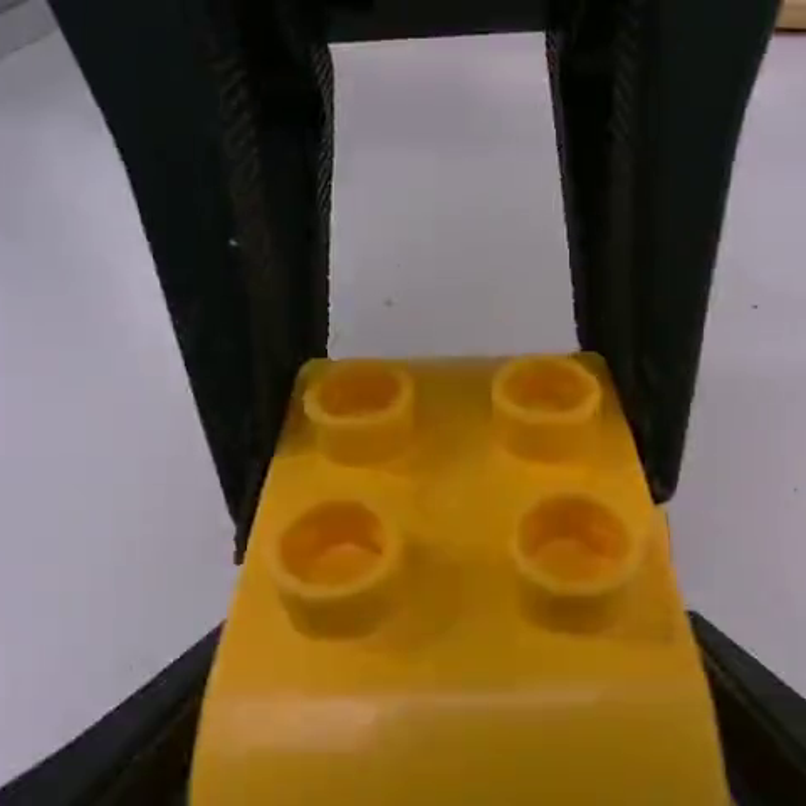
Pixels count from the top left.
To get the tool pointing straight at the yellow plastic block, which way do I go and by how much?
left 0.00 metres and up 0.03 metres
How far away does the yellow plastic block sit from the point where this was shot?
0.05 metres
